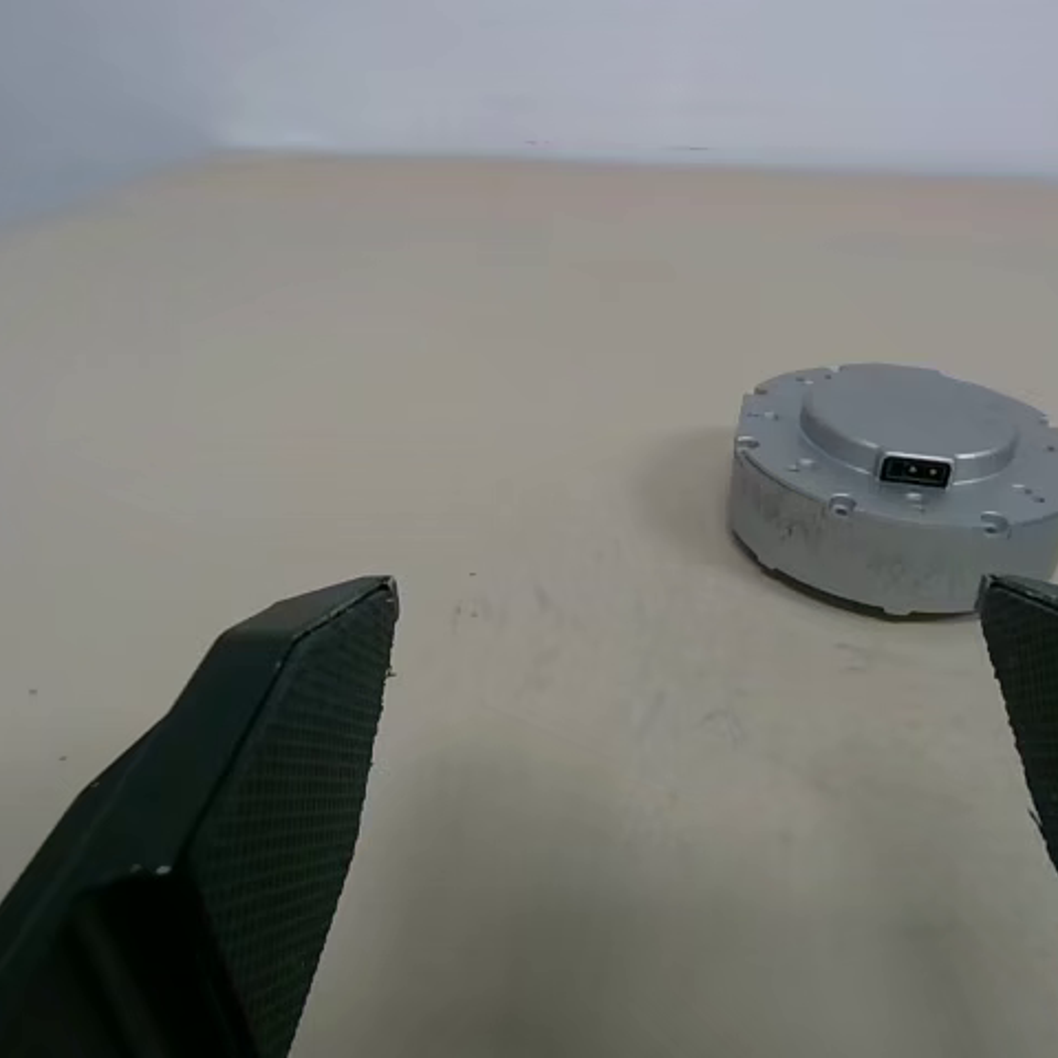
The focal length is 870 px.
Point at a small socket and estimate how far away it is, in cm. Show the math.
Location: (918, 472)
Endpoints: (881, 467), (951, 474)
Apparent size = √((951 - 881)² + (474 - 467)²) = 70 px
Physical size ≈ 1.5 cm
Distance = focal length × physical size / apparent size = 870 × 1.5 / 70 = 18.6 cm
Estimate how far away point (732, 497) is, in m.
0.213
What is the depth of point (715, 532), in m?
0.227
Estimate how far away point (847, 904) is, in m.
0.131
